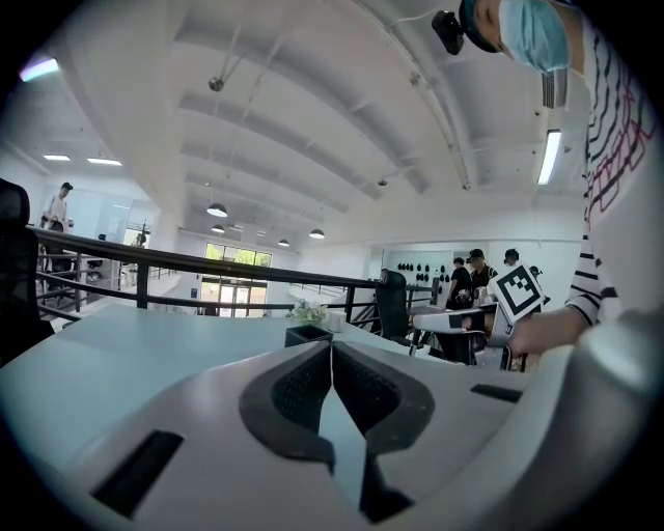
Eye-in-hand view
For this image, determine the depth of pixel (x=293, y=222). A rough figure will do. 7.1 m
Say the depth of pixel (x=388, y=142). A rough figure will do. 2.8 m
Pixel (x=288, y=174) is how far from the camera? A rough figure will do. 4.5 m
Is it pixel (x=458, y=231) or pixel (x=338, y=254) that's farther from the camera? pixel (x=338, y=254)
Estimate how far from the lens pixel (x=319, y=258) is. A rough figure will do. 7.0 m
Let me know the depth of pixel (x=323, y=281). A rough figure will do. 1.2 m
How far apart, point to point, are pixel (x=458, y=231) and pixel (x=288, y=174)? A rough figure will do. 5.2 m
